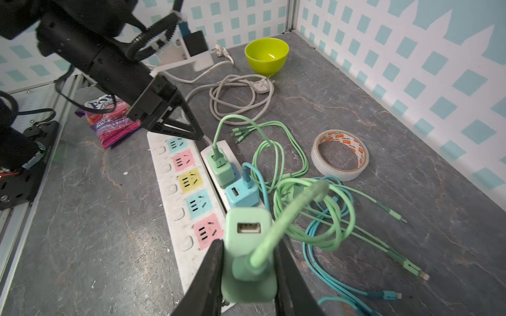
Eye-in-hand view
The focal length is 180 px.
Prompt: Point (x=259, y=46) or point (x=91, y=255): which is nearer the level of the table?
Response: It's point (x=91, y=255).

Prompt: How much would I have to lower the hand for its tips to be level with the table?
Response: I'd estimate 7.0 in.

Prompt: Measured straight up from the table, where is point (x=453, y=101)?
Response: Its height is 2.1 in.

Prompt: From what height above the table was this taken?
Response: The camera is at 11.2 in.

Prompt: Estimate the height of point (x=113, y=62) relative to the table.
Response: It's 7.0 in up.

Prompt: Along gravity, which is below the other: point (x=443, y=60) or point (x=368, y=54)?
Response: It's point (x=368, y=54).

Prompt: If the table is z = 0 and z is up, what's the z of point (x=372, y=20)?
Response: Its height is 4.0 in.

